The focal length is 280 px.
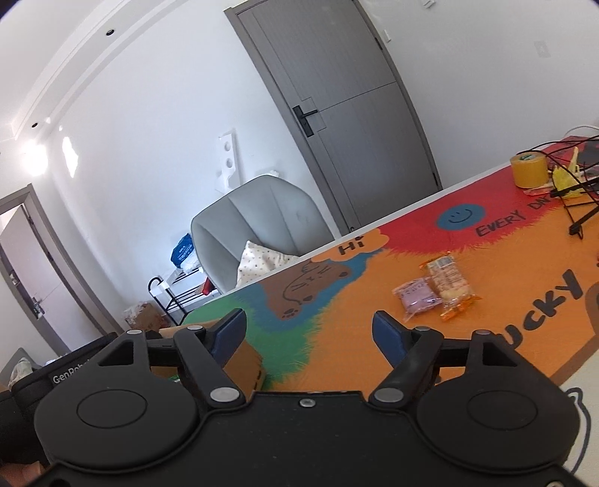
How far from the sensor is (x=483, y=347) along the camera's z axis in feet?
0.25

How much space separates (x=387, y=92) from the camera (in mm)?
1662

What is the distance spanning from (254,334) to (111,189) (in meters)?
2.25

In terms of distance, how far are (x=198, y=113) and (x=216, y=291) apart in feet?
4.41

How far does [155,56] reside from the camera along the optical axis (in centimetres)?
149.2

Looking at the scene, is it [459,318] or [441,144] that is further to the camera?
[441,144]

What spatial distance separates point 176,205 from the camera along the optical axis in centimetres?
199.3

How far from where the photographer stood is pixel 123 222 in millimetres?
2045

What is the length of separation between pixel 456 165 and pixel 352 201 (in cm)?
78.4

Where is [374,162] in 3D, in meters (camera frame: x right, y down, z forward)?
(0.472, -0.599, 1.871)

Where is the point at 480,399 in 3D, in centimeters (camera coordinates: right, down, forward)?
(4.0, 3.5, 4.8)

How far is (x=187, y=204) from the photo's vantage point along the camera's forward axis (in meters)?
1.99

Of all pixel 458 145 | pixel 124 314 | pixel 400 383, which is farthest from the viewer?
pixel 124 314

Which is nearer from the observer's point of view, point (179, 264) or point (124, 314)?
point (179, 264)

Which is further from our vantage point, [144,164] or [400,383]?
[144,164]

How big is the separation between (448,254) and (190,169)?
1933mm

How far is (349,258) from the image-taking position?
510mm

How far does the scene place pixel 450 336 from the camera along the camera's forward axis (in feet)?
0.85

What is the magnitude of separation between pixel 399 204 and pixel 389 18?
1.33 metres

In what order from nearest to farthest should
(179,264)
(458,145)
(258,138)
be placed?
(458,145) < (258,138) < (179,264)

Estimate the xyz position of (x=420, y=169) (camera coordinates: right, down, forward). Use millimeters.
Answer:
(829, -573, 1886)

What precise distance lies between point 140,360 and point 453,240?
0.44 meters

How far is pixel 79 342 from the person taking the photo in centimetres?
220.5
